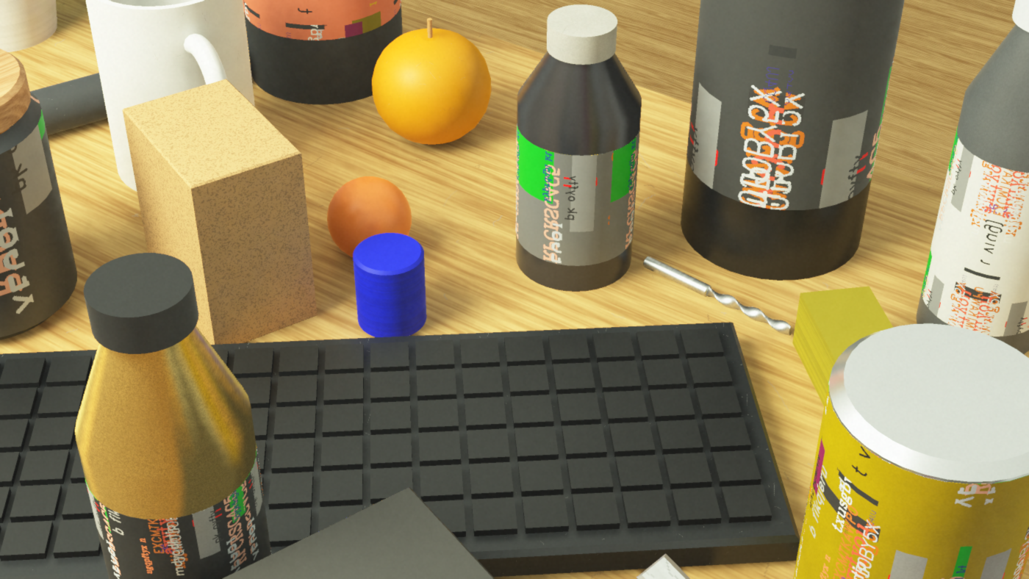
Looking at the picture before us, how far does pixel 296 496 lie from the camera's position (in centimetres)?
55.3

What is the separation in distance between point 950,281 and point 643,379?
0.14 m

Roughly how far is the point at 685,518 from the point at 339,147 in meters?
0.33

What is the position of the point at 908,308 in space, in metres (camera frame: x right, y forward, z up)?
(0.181, 0.674, -0.009)

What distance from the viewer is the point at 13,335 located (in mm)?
651

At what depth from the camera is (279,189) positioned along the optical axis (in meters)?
0.62

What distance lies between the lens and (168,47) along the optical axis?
69.0 centimetres

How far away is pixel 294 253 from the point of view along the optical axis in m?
0.64

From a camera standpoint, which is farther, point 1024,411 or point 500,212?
point 500,212

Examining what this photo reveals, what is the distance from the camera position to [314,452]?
1.884 feet

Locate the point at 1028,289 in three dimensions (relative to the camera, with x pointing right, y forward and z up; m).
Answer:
(0.217, 0.620, 0.000)

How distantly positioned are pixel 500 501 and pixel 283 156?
17.3 cm

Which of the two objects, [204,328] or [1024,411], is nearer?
[1024,411]

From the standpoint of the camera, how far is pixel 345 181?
29.71 inches

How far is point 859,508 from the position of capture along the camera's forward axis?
0.46 m

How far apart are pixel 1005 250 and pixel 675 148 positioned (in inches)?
8.64

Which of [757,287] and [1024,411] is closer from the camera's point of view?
[1024,411]

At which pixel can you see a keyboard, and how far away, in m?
[463,436], 0.584 m
